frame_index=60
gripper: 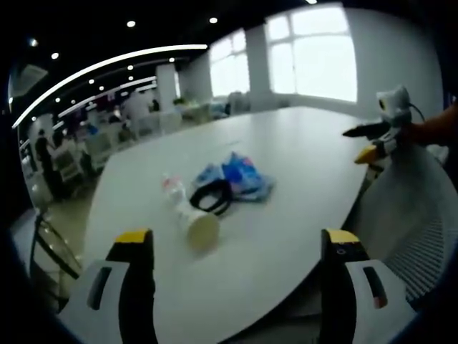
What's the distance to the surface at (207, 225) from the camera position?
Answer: About 24.3 cm from the camera.
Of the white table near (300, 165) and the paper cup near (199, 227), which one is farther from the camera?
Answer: That would be the white table.
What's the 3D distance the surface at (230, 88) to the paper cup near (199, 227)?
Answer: ~429.3 cm
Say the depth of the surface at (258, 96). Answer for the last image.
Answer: It's about 165.7 cm away.
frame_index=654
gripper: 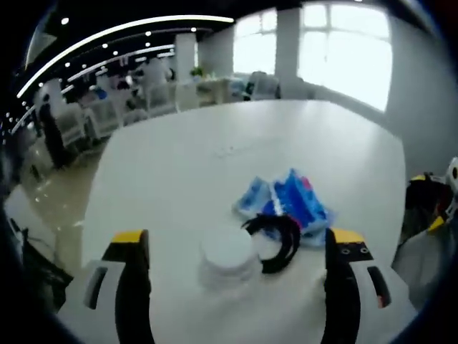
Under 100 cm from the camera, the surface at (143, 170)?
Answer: Yes.
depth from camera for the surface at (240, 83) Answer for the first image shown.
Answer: 349.7 cm or so.
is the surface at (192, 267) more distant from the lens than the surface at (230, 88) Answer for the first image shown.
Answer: No.
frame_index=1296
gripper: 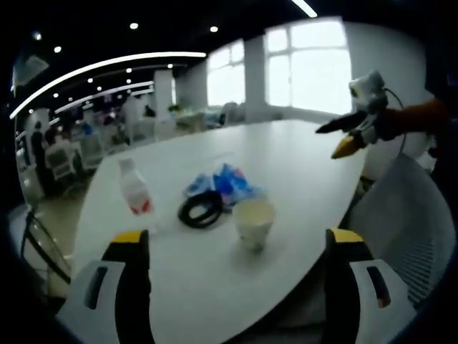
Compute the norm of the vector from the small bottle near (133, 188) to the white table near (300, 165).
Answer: roughly 58.7 cm
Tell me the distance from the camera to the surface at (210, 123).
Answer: I'd say 304.7 cm.
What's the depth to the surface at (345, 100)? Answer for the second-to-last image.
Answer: Depth: 178.8 cm.
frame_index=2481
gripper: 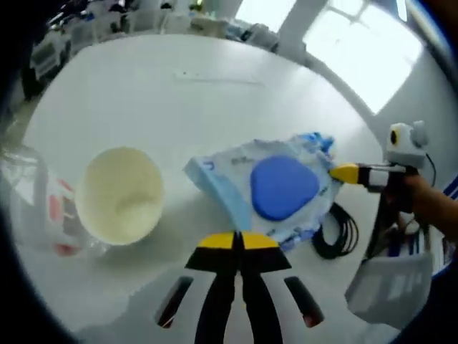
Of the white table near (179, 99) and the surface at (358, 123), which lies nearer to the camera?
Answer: That's the white table near (179, 99).
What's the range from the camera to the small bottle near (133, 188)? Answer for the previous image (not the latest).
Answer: Around 23.7 cm.
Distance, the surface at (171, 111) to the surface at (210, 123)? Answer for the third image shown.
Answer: About 123.3 cm apart.
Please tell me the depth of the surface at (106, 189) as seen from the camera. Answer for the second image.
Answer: Close to 33.2 cm.
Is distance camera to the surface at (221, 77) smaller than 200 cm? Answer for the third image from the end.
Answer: No.
